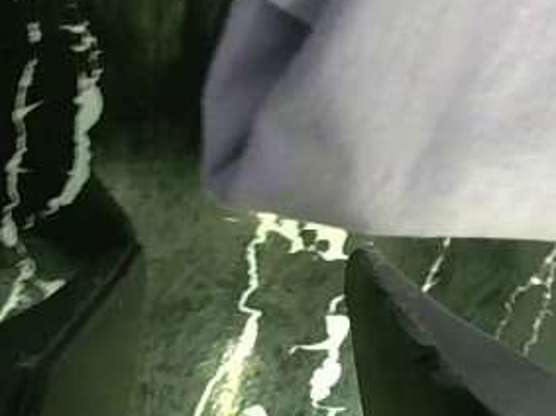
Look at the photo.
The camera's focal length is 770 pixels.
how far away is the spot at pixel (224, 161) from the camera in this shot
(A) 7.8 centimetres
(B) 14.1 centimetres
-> (B)
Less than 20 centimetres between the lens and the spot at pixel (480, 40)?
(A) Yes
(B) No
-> (A)
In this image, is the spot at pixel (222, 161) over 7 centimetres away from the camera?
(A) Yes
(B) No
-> (A)
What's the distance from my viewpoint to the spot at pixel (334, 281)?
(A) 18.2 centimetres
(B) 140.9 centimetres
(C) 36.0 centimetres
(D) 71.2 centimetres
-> (A)
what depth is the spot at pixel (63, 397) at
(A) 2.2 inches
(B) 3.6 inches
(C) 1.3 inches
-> (B)
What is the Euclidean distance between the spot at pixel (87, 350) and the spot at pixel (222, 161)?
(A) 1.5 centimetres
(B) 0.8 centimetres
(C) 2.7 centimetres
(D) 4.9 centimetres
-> (D)
